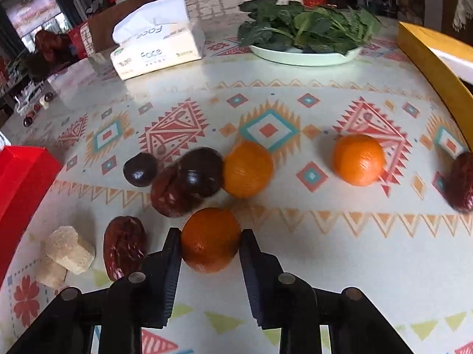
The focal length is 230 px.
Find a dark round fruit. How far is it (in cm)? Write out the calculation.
Location: (141, 168)
Opposite edges: (127, 180), (157, 160)
Apparent size = √((157 − 127)² + (180 − 160)²) = 36 px
Physical size ≈ 2.8 cm
Depth = focal length × physical size ÷ apparent size = 230 × 2.8 ÷ 36 = 17.9 cm
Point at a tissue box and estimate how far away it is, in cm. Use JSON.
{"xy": [161, 47], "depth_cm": 28.3}
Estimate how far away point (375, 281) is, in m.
0.090
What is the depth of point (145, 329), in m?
0.110
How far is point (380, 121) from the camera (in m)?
0.152
